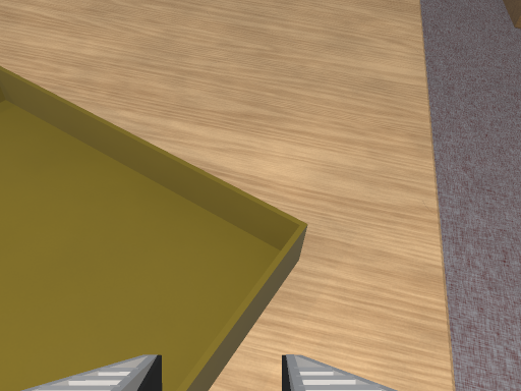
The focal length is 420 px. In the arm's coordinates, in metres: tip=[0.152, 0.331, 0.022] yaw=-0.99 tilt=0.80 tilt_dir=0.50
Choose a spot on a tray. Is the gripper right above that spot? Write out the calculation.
Tray: at (123, 249)
Where the gripper would land if lowered vertically: below the image
Error right in the image ≈ -0.047 m
Error up in the image ≈ 0.071 m
Image right, in the arm's axes = (cos(yaw), sin(yaw)) = (cos(-0.99), sin(-0.99)) = (0.549, -0.836)
Image up, in the arm's axes = (-sin(yaw), cos(yaw)) = (0.836, 0.549)
Move = error right × image right + error up × image up = -0.047 × (0.549, -0.836) + 0.071 × (0.836, 0.549) = (0.034, 0.078) m
Target = tip + move = (0.152, 0.331) + (0.034, 0.078) = (0.186, 0.409) m
Distance to move = √(0.034² + 0.078²) = 0.085 m
Lined up (within 0.02 m)? 0.085 ≥ 0.02, so no
